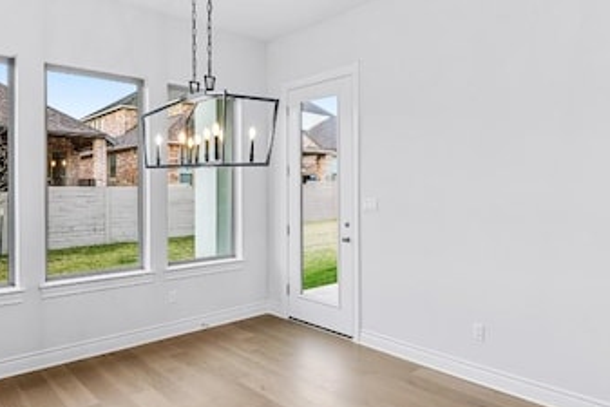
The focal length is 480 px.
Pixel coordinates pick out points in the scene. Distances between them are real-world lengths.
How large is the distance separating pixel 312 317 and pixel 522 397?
210 cm

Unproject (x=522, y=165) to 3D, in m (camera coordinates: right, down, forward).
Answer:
(1.45, -0.26, 3.24)

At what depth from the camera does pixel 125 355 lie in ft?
13.2

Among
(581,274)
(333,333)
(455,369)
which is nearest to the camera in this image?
(581,274)

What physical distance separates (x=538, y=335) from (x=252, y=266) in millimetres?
2903

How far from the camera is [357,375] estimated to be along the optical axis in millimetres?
3645

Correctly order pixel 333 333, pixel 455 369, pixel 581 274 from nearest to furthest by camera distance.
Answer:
pixel 581 274 → pixel 455 369 → pixel 333 333

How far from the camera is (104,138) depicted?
13.8 ft

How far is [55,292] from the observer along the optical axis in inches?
149

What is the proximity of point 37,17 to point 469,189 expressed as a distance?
3589 mm

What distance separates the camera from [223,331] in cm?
467

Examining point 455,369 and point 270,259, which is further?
point 270,259

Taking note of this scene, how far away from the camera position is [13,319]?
3.61m

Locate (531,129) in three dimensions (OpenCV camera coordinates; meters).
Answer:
(1.49, -0.50, 3.19)

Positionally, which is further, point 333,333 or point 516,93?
point 333,333

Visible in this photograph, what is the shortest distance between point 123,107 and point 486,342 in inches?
142

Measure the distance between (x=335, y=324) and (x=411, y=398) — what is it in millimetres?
1416

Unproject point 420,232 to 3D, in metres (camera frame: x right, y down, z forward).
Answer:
(0.92, 0.22, 3.85)

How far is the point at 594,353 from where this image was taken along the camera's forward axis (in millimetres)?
2947

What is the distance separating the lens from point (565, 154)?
304 cm

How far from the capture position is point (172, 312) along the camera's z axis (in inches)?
178

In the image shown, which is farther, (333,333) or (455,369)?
(333,333)

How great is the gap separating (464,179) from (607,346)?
135cm
